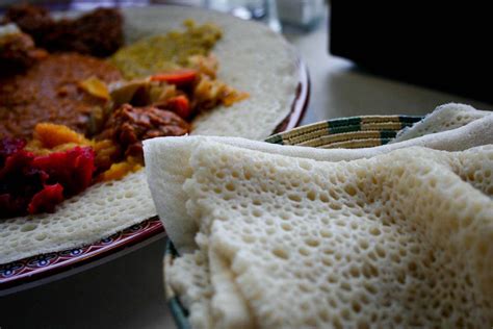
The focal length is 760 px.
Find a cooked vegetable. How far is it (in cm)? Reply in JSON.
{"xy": [176, 76], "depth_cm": 59.7}
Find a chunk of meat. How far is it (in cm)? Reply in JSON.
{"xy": [141, 127], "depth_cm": 52.3}
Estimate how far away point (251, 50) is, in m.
0.65
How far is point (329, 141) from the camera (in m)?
0.44
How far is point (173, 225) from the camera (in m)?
0.38
